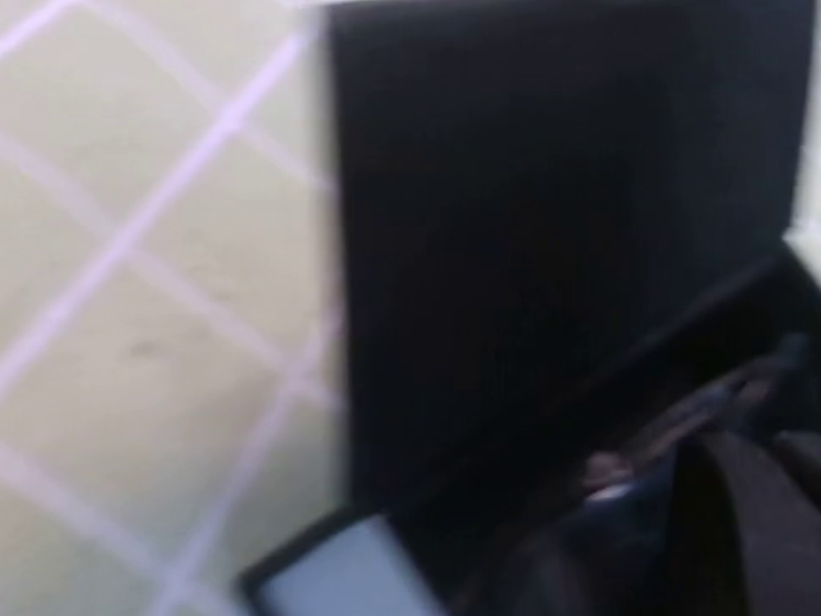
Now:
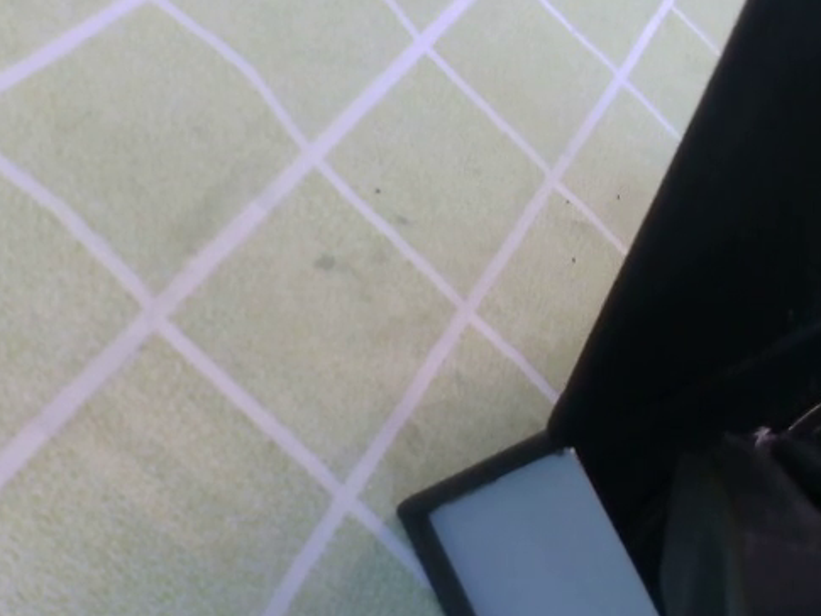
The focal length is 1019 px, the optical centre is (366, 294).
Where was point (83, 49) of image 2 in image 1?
out of view
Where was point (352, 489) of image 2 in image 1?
[183, 574]
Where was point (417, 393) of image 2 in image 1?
[247, 466]
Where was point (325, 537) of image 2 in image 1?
out of view
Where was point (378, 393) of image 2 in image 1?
[205, 472]
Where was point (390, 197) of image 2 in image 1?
[207, 274]
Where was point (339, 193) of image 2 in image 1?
[152, 279]
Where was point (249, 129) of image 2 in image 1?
[51, 229]
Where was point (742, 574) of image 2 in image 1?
on the gripper
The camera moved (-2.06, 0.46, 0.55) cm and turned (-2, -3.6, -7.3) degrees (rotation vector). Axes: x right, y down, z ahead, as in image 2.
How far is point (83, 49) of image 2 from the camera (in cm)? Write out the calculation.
In image 1: out of view, so can't triangulate
Depth ≈ 15.9 cm
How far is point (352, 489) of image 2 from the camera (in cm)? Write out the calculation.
In image 1: (183, 574)
Lens distortion: small
Corrected for the turn = (183, 574) rotated by (2, 3.6, 7.3) degrees = (218, 513)
Disparity in x = 218 - 352 = -134 px
Pixels from centre = 218 - 366 = -148 px
Depth = (focal length * move right - pixels from centre * move ahead) / disparity = (1019 * (-2.06) - (-148) * 0.55) / (-134) = (-2099.14 - (-81.4)) / (-134) = -2017.74 / (-134) = 15.1 cm
